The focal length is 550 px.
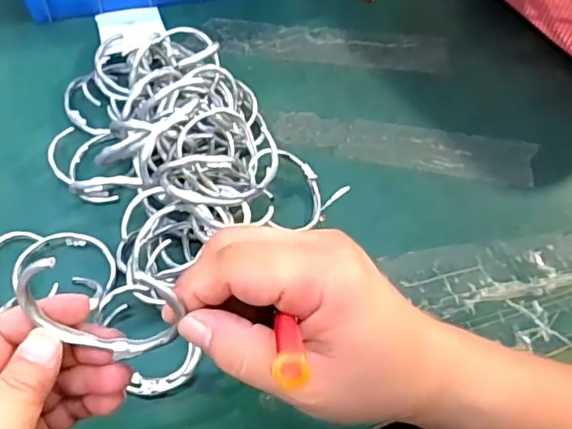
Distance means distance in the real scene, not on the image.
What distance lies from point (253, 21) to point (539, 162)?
26.7cm

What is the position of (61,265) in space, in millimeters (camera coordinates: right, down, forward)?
(-155, 35, 358)

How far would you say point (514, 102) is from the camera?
480 mm

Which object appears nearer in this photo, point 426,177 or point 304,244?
point 304,244

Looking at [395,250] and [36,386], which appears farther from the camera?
[395,250]

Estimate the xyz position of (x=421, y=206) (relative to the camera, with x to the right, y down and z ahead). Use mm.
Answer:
(96, -6, 425)

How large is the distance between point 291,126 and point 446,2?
20.8cm

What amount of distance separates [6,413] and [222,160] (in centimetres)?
21.2

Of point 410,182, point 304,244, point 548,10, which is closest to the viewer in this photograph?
point 304,244

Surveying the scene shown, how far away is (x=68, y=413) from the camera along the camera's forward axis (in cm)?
24.4

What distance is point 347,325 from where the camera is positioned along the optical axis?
0.650 ft

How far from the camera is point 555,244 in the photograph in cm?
42.5

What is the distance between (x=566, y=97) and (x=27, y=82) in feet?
1.468

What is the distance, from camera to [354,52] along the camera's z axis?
0.500 metres

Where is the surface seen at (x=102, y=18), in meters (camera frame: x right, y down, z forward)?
(-0.168, -0.177, 0.480)

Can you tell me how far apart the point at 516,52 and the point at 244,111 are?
0.246m

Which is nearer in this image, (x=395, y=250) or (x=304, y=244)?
(x=304, y=244)

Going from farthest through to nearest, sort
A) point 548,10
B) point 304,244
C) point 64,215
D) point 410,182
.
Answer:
point 548,10
point 410,182
point 64,215
point 304,244

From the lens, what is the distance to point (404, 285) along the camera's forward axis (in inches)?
15.50

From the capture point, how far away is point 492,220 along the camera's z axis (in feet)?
1.404

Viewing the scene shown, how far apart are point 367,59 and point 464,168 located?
0.427 feet

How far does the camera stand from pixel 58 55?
1.497ft

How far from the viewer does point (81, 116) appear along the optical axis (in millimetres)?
423
